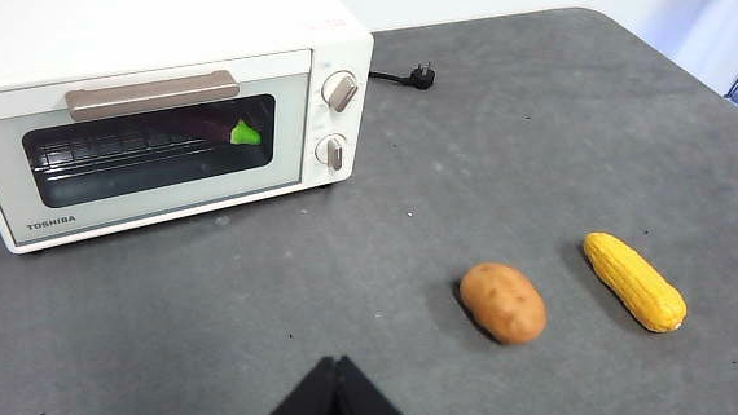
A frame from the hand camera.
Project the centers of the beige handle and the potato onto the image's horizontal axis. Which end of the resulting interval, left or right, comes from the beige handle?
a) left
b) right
a)
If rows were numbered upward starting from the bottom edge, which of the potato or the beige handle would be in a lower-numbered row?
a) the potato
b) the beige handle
a)
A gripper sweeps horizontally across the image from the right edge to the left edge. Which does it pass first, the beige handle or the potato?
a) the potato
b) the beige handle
a)
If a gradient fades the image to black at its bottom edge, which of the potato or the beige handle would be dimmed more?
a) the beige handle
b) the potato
b)
